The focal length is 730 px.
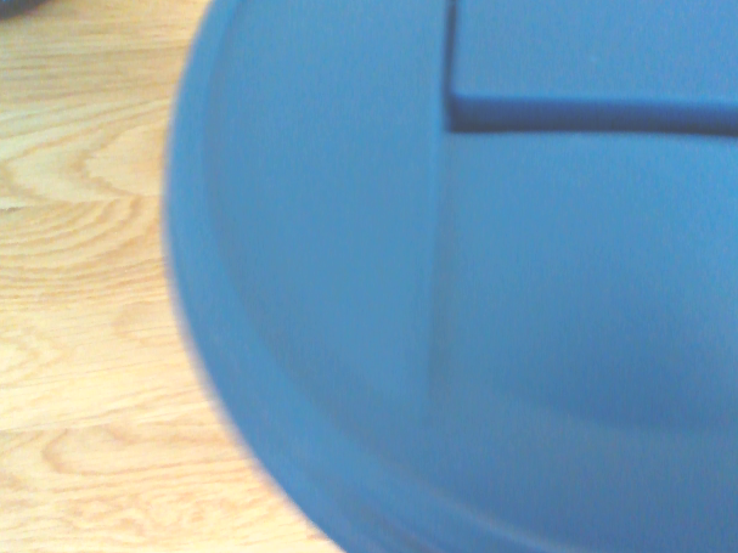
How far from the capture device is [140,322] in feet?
1.033

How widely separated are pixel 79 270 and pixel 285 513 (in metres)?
0.137

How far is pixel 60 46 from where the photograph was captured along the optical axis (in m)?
0.358

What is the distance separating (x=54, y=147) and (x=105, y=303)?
8.1 cm

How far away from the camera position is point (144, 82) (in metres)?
0.351

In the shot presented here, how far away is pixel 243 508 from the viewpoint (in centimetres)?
29.2

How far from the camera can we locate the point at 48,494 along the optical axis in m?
0.296

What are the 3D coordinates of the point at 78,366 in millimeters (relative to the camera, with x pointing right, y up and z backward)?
(-121, -38, -310)

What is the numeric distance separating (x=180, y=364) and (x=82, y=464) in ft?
0.178

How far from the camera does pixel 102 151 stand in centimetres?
34.0

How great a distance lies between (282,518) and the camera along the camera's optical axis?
29.0 centimetres

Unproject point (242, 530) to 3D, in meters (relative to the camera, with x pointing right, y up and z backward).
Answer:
(-0.049, -0.099, -0.289)

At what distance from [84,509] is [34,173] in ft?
0.495

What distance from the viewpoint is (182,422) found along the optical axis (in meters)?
0.302

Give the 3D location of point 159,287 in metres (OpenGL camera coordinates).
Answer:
(-0.090, -0.005, -0.319)

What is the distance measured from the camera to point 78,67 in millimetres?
354

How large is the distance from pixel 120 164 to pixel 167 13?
0.269ft

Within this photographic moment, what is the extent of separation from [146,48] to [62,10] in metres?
0.049
